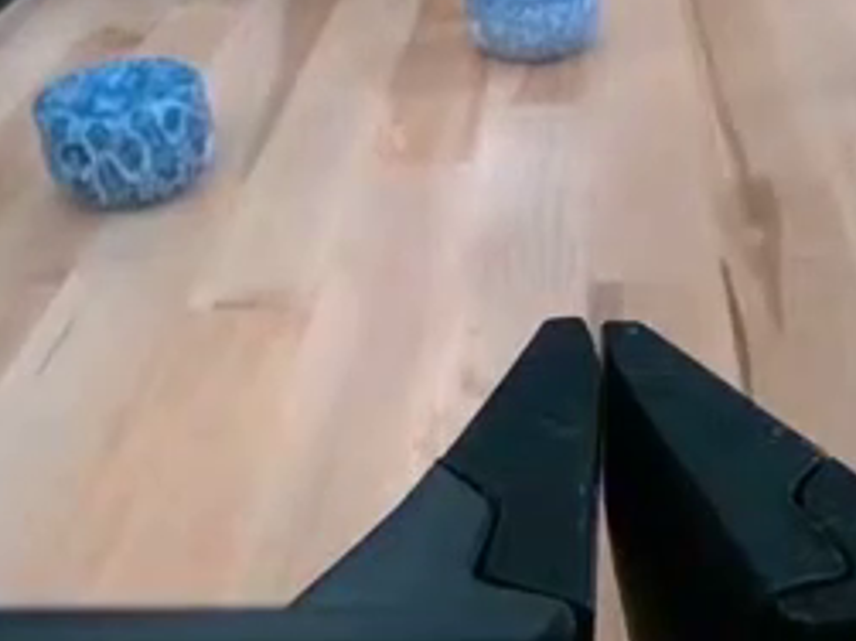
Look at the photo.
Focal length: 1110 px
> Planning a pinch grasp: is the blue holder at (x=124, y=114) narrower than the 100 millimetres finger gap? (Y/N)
Y
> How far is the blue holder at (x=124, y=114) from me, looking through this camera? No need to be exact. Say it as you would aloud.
Three hundred ninety-seven millimetres
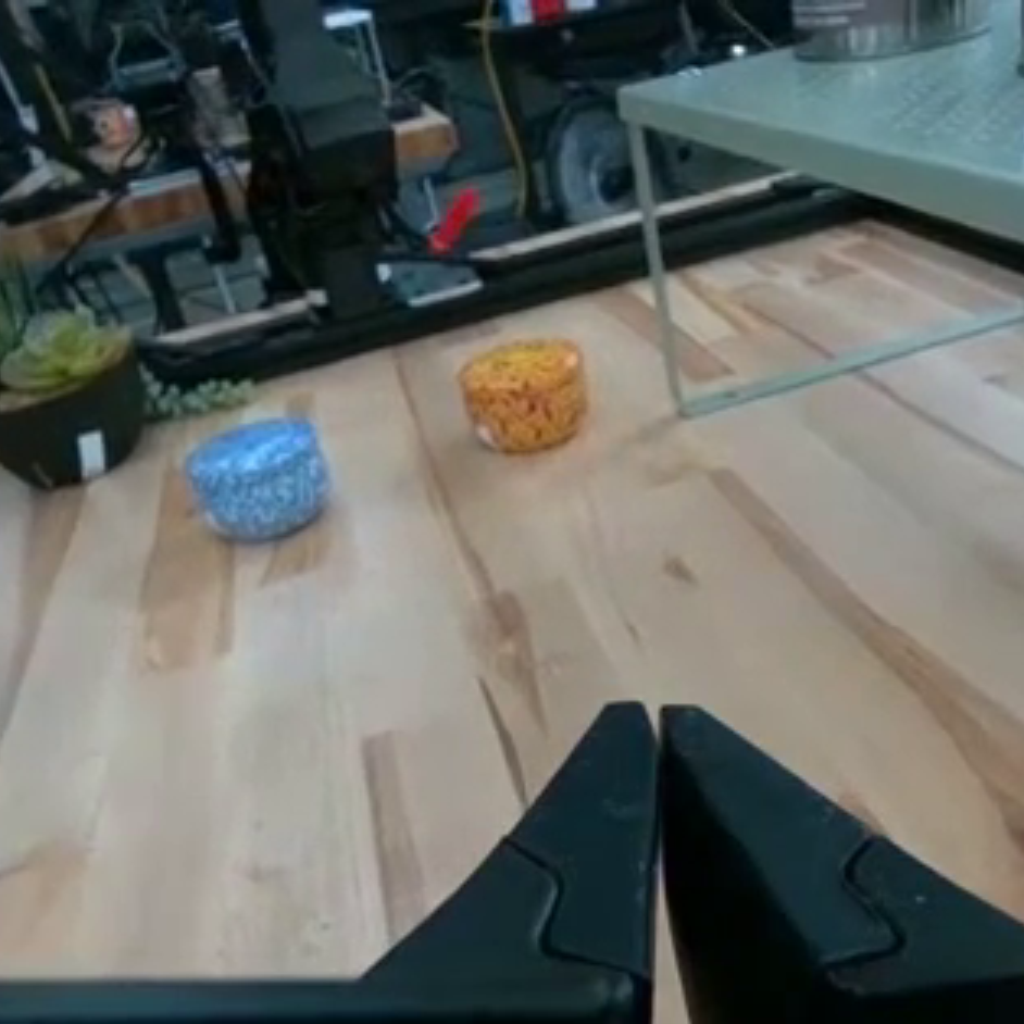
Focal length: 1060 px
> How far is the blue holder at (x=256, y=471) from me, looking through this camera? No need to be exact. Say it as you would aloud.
Four hundred seventy millimetres
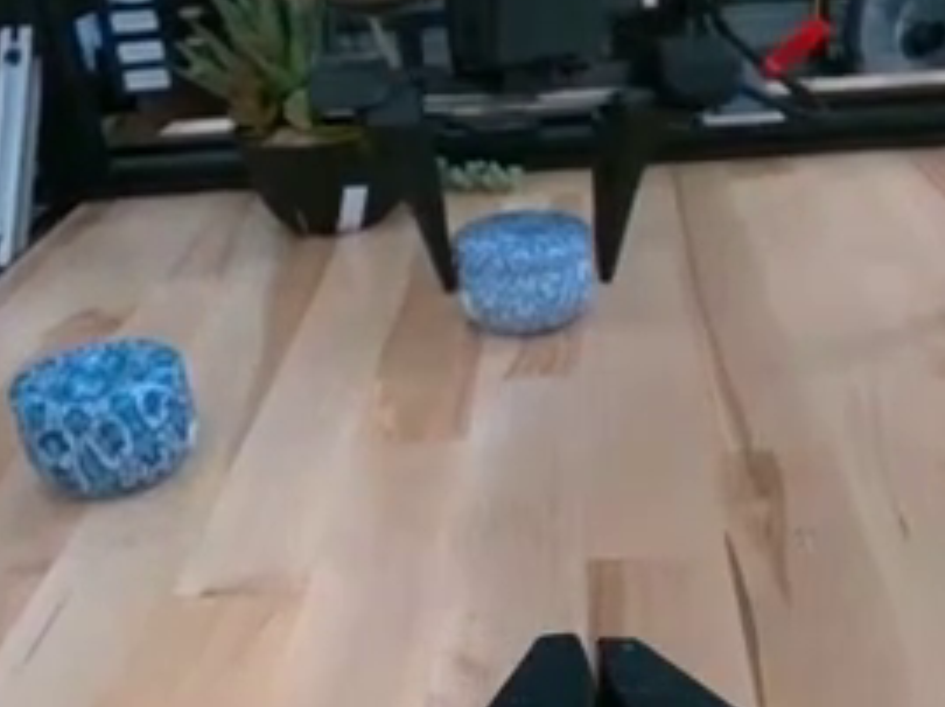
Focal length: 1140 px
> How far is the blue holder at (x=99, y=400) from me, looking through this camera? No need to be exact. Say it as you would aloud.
Three hundred ninety millimetres
